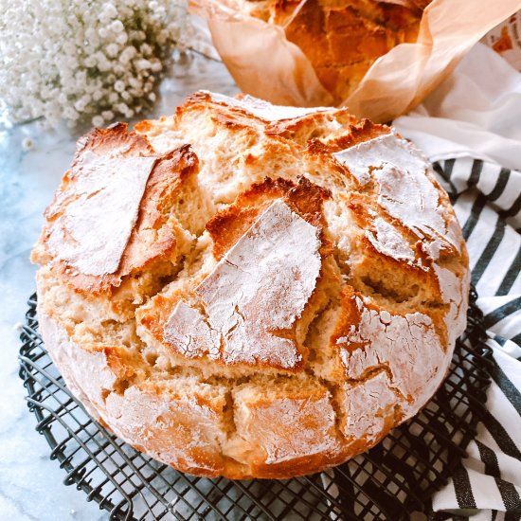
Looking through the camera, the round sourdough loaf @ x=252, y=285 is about 43 cm away.
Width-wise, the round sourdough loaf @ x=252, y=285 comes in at 21 cm.
